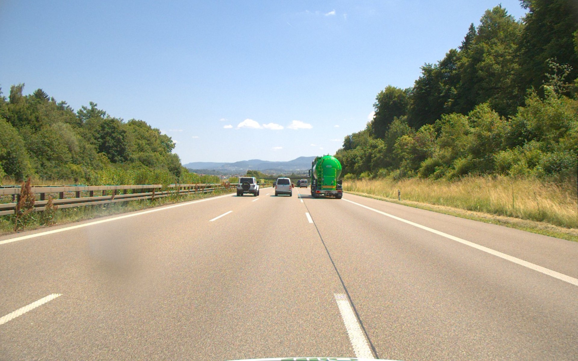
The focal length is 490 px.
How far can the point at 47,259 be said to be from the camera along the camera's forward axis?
8866mm

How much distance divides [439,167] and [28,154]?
60223 millimetres

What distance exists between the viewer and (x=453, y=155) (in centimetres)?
4961

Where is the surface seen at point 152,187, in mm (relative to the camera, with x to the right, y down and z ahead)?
(-8320, 546, 28628)

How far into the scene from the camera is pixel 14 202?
624 inches

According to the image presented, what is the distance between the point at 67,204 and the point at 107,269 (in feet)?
34.3

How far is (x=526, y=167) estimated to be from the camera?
28.6 m

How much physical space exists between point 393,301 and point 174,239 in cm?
714

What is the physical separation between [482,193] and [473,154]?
47.5 feet

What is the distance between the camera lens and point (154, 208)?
2370 cm

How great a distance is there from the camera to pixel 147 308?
18.3 feet

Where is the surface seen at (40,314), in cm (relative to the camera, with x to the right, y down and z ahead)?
(-280, 144, 538)

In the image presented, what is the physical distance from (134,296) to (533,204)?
748 inches

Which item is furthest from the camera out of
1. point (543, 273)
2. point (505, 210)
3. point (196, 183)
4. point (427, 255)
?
point (196, 183)

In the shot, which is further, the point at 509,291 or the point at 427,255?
the point at 427,255

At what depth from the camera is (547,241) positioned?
41.7 feet

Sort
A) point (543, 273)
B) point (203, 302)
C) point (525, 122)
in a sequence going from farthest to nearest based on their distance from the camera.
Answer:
1. point (525, 122)
2. point (543, 273)
3. point (203, 302)

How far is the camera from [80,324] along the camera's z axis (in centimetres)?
497

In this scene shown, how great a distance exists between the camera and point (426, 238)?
42.6 feet

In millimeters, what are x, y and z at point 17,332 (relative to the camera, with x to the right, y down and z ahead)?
(-2709, 1447, 4768)

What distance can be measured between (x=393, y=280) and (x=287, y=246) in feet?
12.8

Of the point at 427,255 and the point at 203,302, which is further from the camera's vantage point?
the point at 427,255

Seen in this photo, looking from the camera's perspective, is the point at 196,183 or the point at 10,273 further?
the point at 196,183
